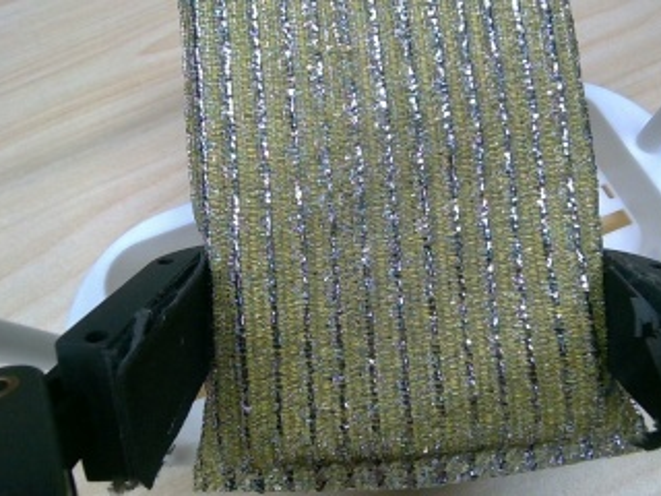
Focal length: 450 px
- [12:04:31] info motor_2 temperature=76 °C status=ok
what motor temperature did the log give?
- 76 °C
- Let me check the distance from the cloth at (393, 207) to the point at (447, 114). Measure in cm. A rough figure will do. Reply in plain English.
- 2 cm or so.
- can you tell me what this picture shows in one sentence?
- a yellow-green scouring pad with shiny silvery stripes is held between two black gripper fingers, with a white plastic object behind it on a light wood-look surface.
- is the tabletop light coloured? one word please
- yes
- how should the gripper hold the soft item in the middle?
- gently, by its two sides
- How far away does the point at (3, 215) sit from the point where this was shot? Measure in cm. A rough figure will do. Reply in plain English.
- The depth is 16 cm.
